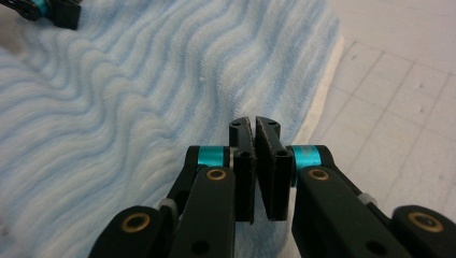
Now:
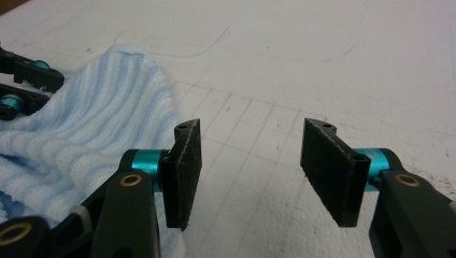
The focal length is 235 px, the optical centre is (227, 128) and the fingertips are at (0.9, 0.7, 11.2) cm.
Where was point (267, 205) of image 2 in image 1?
[414, 172]
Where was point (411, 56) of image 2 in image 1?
out of view
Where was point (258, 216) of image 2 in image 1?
[403, 181]
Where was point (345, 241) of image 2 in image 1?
out of view
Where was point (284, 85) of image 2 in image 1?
[427, 42]
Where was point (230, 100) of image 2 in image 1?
[355, 48]
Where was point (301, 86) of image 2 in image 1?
[451, 47]
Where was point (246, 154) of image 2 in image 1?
[382, 110]
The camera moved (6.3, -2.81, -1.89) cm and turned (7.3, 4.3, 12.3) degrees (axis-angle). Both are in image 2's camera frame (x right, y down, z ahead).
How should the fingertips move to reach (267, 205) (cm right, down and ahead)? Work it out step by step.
Match in image 1: (414, 172)
Lens distortion: small
Without the rotation = (414, 172) rotated by (-7.3, -4.3, -12.3) degrees = (398, 162)
Disparity in x = 398 - 267 = 131 px
Pixels from centre = 398 - 227 = 171 px
Depth = (focal length * move right - pixels from centre * move ahead) / disparity = (235 * 6.3 - 171 * (-1.89)) / 131 = (1480.5 - (-323.19)) / 131 = 1803.69 / 131 = 13.8 cm
Right of the camera = (x - centre x) * depth / focal length = (267 - 227) * 13.8 / 235 = 2.3 cm
Down from the camera = (y - centre y) * depth / focal length = (205 - 128) * 13.8 / 235 = 4.5 cm
Offset = (right, down, depth) - fingertips = (2.3, 4.5, 13.8) - (0.9, 0.7, 11.2) = (1.4, 3.8, 2.6) cm
Would closing now pinch that exact spot? no
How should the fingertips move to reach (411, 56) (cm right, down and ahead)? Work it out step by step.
Match in image 1: out of view, so can't triangulate
Depth by eye ≈ 19.1 cm
Right of the camera ≈ 15.1 cm
Down from the camera ≈ -6.0 cm
Offset = (right, down, depth) - fingertips = (15.1, -6.0, 19.1) - (0.9, 0.7, 11.2) = (14.2, -6.7, 7.9) cm
Would closing now pinch that exact spot? no
